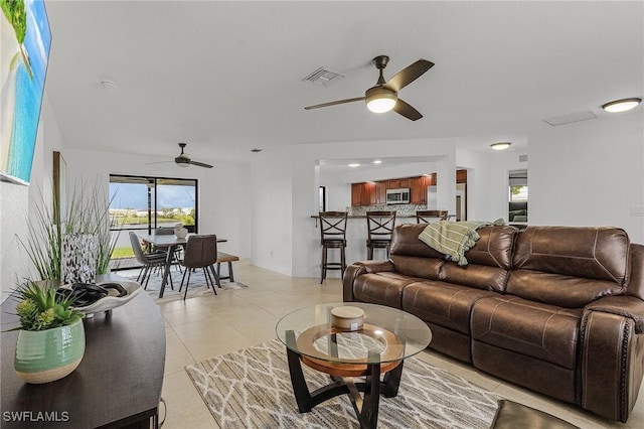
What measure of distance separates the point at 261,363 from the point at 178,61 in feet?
8.13

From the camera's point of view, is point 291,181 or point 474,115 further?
point 291,181

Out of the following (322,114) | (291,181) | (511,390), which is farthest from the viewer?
(291,181)

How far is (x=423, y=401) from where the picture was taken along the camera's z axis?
1900 mm

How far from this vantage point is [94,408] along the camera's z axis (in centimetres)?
76

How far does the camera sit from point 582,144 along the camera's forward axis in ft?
14.2

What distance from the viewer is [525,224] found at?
6074mm

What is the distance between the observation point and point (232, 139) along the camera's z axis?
5.11m

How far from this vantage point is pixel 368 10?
1.83 meters

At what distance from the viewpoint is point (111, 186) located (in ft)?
20.5

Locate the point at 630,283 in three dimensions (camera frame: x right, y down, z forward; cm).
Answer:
(209, 47, 205)

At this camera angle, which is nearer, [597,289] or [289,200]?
[597,289]

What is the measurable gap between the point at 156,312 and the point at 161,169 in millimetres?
6188

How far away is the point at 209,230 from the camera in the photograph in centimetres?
736

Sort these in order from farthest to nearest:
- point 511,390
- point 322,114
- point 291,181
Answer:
point 291,181
point 322,114
point 511,390

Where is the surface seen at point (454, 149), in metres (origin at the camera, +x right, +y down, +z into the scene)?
(2.28, -1.12, 5.22)

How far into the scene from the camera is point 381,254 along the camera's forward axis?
5.32 metres

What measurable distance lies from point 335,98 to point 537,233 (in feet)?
7.56

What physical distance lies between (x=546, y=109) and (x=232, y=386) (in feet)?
14.7

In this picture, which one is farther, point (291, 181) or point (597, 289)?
point (291, 181)

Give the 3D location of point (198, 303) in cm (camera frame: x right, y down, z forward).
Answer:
(-160, 116, 393)

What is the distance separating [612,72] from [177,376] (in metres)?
4.41

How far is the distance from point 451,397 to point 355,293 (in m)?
1.36
